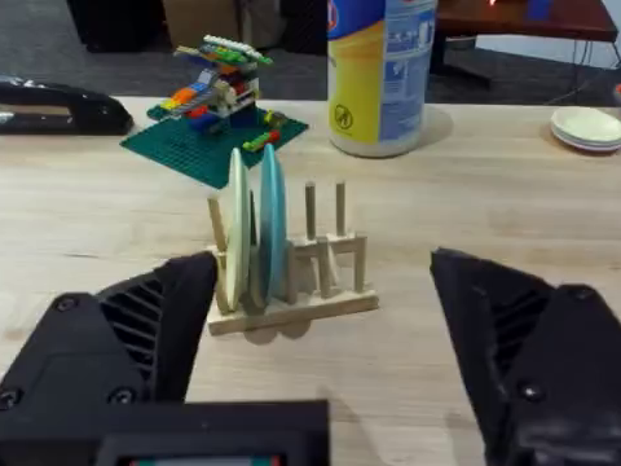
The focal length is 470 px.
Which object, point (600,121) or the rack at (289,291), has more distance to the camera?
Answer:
point (600,121)
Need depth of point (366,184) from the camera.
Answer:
48.9 centimetres
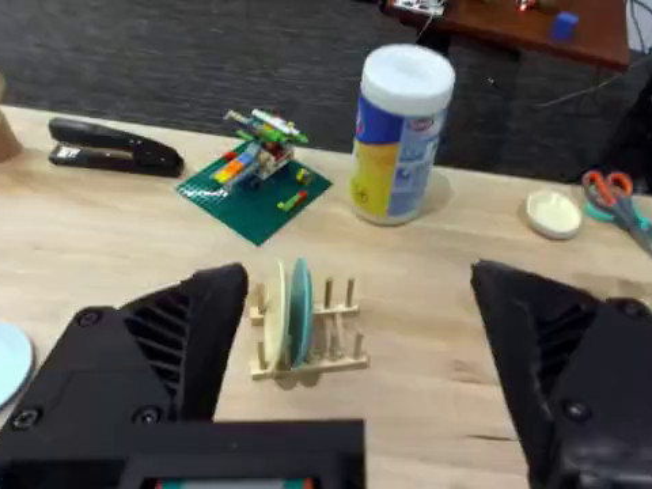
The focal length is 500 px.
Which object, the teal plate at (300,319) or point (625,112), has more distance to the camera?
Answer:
point (625,112)
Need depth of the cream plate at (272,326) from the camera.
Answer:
52.2 centimetres
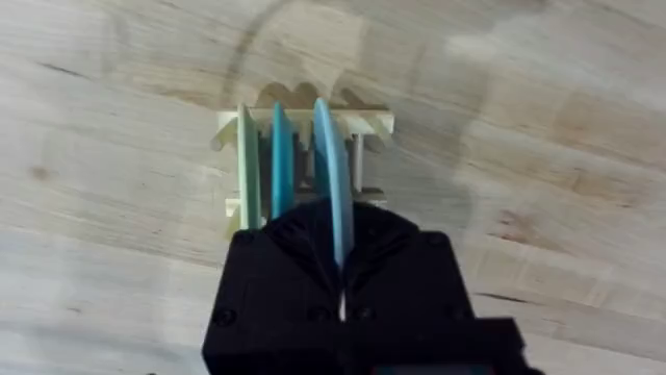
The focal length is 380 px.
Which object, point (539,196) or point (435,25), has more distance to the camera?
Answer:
point (539,196)
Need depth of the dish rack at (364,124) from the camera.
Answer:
27.6 centimetres
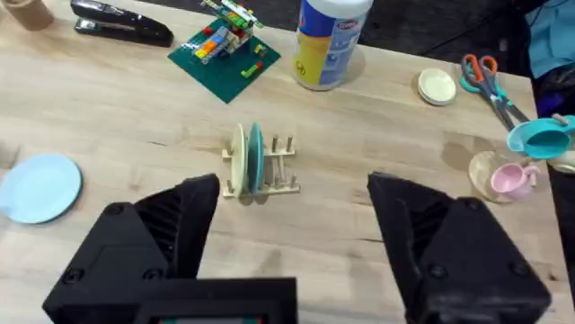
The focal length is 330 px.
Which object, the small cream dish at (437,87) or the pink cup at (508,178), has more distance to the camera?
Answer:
the small cream dish
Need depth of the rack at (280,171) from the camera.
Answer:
57.4 centimetres
